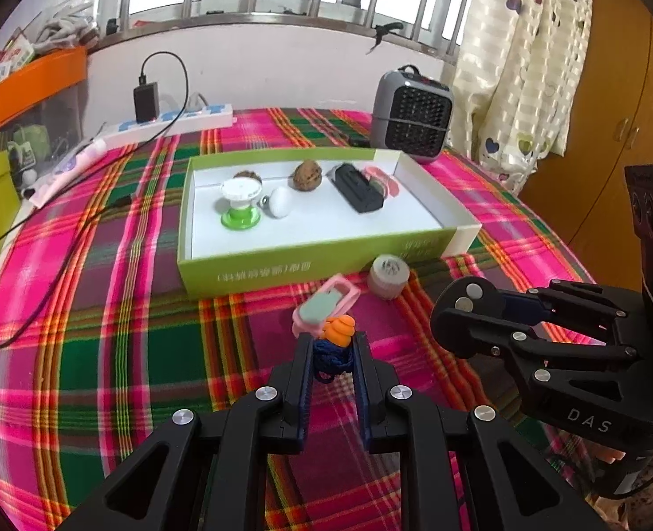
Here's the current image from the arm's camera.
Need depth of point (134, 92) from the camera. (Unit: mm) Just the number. 284
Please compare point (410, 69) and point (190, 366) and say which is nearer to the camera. point (190, 366)
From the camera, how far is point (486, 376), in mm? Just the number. 150
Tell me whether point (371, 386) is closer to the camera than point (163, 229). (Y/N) Y
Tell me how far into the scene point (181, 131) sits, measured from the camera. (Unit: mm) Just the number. 353
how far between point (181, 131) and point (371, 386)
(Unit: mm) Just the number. 445
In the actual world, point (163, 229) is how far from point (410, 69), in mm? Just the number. 686
